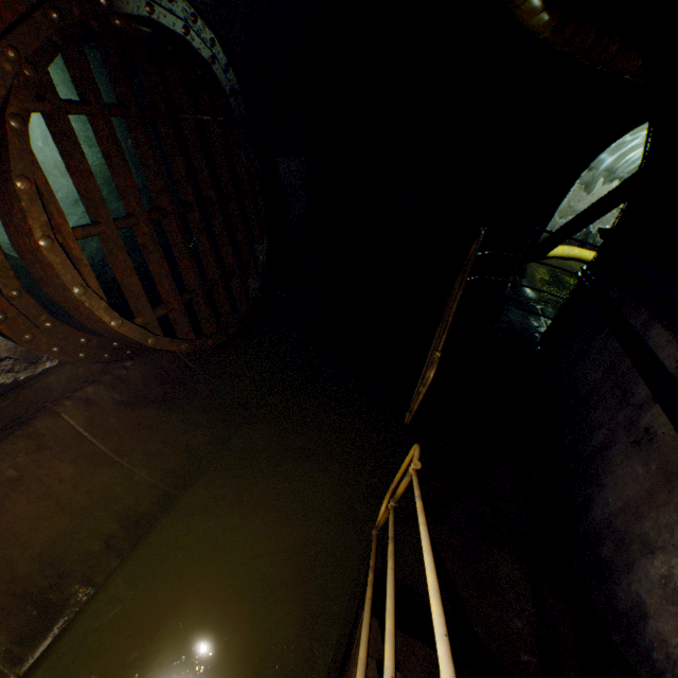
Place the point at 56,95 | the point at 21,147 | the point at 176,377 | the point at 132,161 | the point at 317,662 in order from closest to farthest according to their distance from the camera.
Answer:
the point at 21,147
the point at 56,95
the point at 317,662
the point at 176,377
the point at 132,161

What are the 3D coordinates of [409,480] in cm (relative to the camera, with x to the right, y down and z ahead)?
(52, 104, 250)

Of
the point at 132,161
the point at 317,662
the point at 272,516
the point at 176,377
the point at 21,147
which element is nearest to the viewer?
the point at 21,147

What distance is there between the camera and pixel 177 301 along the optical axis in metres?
2.93

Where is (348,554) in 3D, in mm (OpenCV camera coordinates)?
(80, 1905, 2996)

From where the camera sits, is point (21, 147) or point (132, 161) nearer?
point (21, 147)

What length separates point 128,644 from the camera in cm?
224

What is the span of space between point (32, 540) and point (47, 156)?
5.11 m

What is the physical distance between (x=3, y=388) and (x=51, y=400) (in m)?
0.37

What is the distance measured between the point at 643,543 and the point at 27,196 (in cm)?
419

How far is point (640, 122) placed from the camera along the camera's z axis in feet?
21.8

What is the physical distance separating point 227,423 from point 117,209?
3.41m

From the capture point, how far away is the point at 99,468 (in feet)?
9.55

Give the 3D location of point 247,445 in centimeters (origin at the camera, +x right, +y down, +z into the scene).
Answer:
(-99, 115, 365)

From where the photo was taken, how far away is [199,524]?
2.92 meters

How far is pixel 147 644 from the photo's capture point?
2.26m

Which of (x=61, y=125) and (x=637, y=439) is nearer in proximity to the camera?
(x=61, y=125)

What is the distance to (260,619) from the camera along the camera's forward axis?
2.50 metres

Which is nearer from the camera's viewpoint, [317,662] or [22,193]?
[22,193]

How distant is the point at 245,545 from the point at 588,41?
726 cm

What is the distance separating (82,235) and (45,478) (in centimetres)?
194

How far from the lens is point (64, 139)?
84.0 inches

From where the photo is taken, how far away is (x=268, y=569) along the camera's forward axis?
2768 mm
